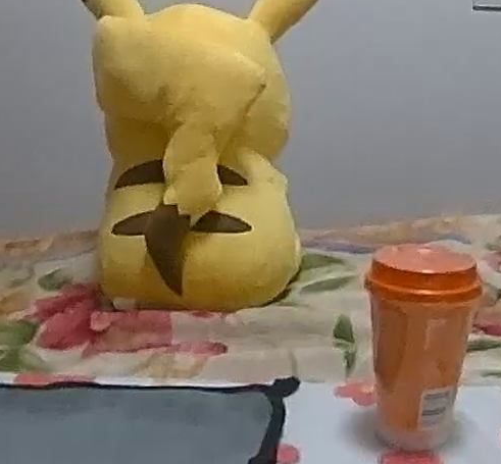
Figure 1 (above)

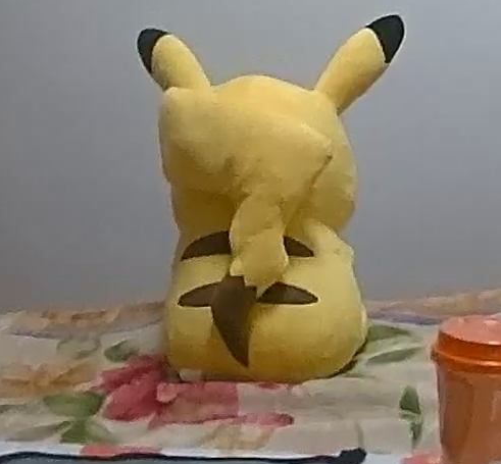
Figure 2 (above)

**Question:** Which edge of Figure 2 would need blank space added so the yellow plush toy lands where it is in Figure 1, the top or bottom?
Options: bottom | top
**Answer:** bottom

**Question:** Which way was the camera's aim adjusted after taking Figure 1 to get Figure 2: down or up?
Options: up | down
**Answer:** up

